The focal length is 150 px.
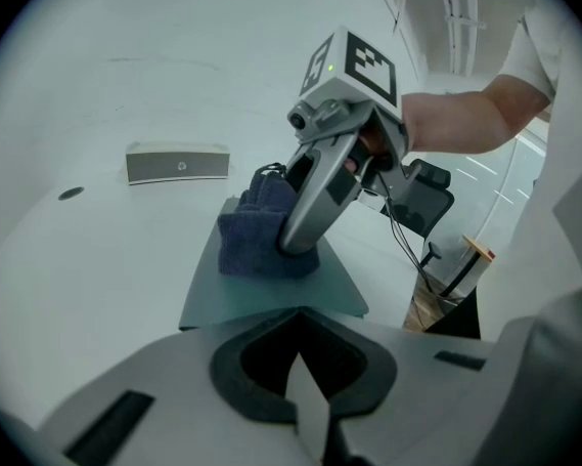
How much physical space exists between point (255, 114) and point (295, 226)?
0.552m

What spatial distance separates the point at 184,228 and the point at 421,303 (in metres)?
2.057

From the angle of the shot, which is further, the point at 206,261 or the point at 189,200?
the point at 189,200

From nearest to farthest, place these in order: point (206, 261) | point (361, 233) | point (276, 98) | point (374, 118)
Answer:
point (374, 118), point (206, 261), point (361, 233), point (276, 98)

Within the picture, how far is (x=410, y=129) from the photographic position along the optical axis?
0.118 meters

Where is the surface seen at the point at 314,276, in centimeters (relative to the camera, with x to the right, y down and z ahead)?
(2.3, 4.2, 14.8)

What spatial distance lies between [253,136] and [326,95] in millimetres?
494

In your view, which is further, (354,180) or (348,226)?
(348,226)

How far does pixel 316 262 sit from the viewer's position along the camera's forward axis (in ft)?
0.460

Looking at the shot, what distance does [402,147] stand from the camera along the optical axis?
3.76 inches

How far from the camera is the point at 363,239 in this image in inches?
10.88

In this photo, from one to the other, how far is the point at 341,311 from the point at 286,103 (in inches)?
26.84

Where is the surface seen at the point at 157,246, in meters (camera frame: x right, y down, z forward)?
(-0.148, 0.015, 0.141)

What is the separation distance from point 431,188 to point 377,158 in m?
1.348

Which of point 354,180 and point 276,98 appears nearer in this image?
point 354,180

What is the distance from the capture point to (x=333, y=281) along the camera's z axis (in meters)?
0.147

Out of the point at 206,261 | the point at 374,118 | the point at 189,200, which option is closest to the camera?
the point at 374,118

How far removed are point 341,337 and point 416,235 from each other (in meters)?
0.501

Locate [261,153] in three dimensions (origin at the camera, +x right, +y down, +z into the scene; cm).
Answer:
(-11.6, -30.8, 55.3)

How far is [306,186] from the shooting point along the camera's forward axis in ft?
0.351

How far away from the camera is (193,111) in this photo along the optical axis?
1.104ft

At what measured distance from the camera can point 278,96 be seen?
46.0 centimetres

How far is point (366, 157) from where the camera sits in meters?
0.107
